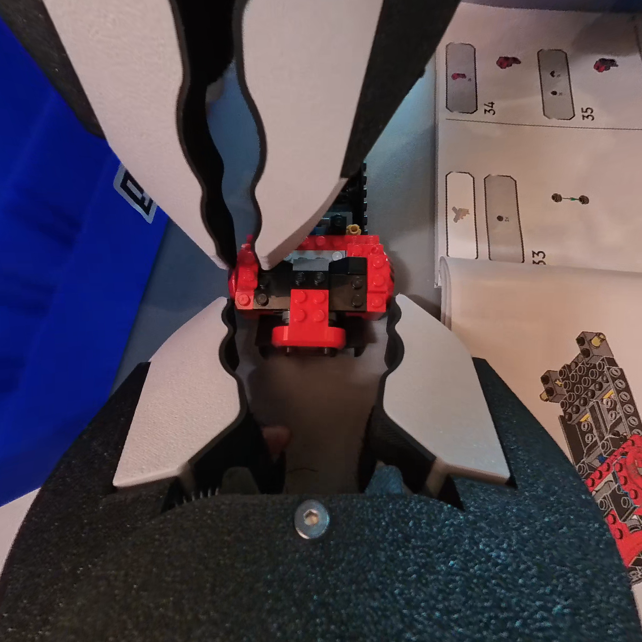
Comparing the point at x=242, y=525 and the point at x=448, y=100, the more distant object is the point at x=448, y=100.
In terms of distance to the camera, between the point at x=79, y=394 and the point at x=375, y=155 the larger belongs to the point at x=375, y=155.
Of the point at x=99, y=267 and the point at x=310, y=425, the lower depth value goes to the point at x=99, y=267.
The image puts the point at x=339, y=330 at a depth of 0.120 meters.
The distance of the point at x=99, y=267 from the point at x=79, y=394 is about 0.052 meters.
